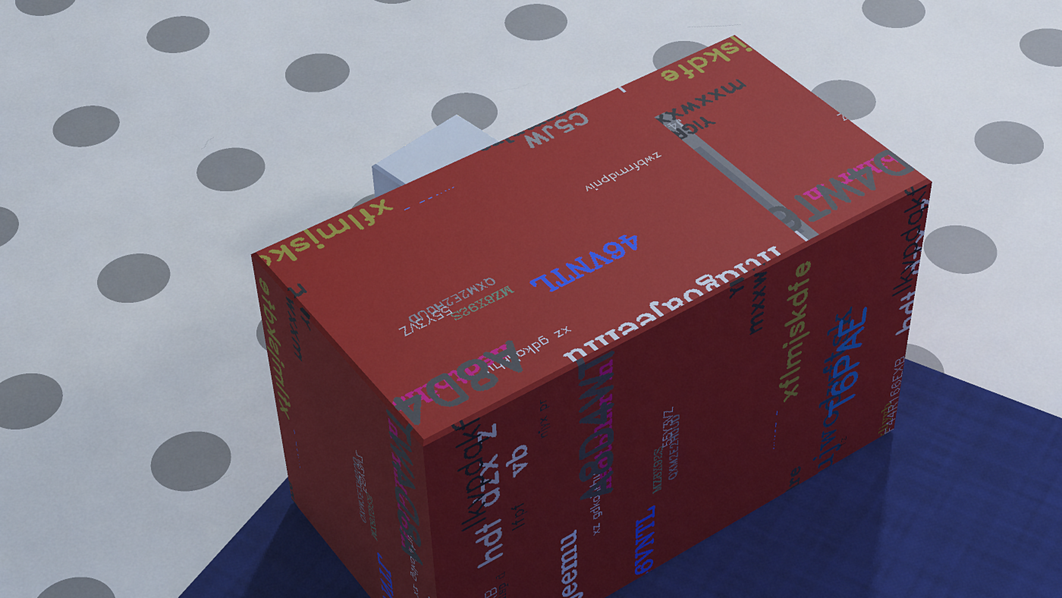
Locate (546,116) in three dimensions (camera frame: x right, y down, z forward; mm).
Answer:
(4, -52, 554)

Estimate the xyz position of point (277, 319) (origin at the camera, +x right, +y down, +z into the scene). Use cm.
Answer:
(-5.2, 0.4, 39.8)

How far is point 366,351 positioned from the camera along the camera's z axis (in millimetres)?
372

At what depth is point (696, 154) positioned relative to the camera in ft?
1.356

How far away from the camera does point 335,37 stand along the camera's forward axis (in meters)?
0.584

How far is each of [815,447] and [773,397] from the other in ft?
0.096

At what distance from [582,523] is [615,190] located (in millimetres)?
70

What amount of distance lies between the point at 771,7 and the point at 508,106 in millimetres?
93

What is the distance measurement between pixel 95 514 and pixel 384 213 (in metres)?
0.109

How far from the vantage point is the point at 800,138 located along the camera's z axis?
1.366 ft

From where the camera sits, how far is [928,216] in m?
0.518

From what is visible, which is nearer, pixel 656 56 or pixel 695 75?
pixel 695 75

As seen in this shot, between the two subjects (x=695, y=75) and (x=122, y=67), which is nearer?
(x=695, y=75)

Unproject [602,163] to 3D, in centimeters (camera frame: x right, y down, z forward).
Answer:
(1.5, -2.9, 41.2)

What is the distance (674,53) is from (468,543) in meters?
0.234

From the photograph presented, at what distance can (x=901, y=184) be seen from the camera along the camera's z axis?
1.327 ft

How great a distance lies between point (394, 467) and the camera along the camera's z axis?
37.4cm

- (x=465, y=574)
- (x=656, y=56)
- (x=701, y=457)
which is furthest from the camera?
(x=656, y=56)

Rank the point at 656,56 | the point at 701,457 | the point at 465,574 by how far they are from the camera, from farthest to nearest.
the point at 656,56, the point at 701,457, the point at 465,574

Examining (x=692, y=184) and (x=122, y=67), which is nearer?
(x=692, y=184)

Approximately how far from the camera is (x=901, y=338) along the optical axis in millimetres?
436

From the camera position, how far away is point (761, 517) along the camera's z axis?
441 mm

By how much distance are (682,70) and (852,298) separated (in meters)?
0.066
